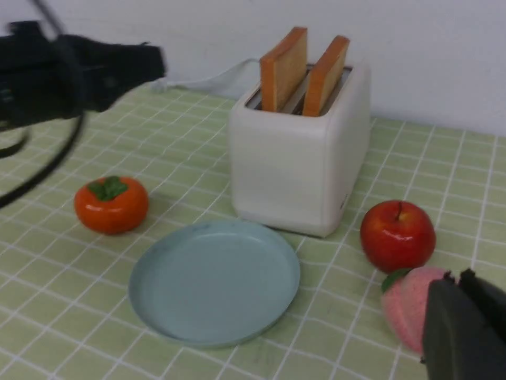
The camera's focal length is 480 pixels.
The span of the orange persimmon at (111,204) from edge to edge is 9.0 centimetres.
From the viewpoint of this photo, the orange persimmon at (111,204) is 59.5 centimetres away.
